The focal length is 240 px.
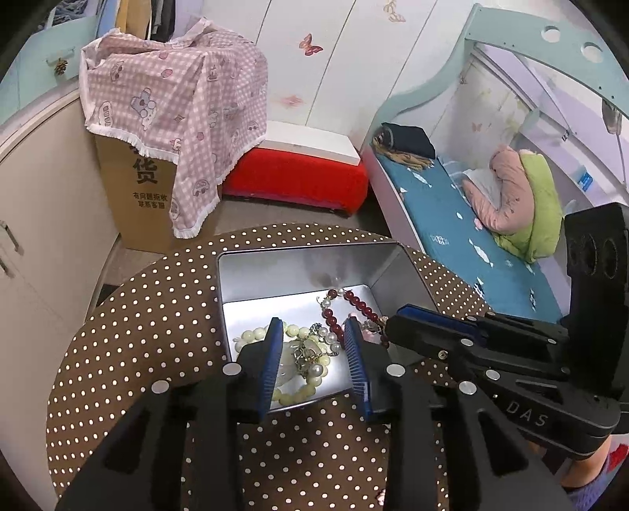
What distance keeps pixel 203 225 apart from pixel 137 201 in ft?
1.059

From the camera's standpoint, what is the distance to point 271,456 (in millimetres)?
126

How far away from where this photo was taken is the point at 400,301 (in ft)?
0.633

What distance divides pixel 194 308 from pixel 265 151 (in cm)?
103.9

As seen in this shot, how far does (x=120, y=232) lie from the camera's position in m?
0.826

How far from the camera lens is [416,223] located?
902 millimetres

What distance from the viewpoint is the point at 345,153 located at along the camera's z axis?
1.146 metres

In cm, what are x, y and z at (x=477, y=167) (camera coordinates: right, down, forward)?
(126.0, -74.4, 148.4)

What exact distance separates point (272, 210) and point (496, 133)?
1714mm

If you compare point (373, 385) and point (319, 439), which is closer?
point (373, 385)

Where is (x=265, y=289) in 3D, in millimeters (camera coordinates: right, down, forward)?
(-39, 20, 184)

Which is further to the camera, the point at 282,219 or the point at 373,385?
the point at 282,219

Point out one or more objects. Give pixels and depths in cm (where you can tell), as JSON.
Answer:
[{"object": "red bench", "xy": [294, 176], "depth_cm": 116.6}, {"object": "bed", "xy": [452, 220], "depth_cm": 99.8}, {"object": "pink checked cloth", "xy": [173, 102], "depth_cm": 43.8}, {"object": "pearl chain", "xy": [314, 353]}, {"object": "pale green bead bracelet", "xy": [251, 335]}, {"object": "silver metal tin", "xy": [299, 266], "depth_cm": 17.3}]

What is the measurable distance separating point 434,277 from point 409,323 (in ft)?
0.610

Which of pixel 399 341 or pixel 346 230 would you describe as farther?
pixel 346 230

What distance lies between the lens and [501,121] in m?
1.146

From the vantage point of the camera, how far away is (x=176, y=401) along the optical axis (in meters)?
0.060

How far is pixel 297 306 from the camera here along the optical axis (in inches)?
8.02
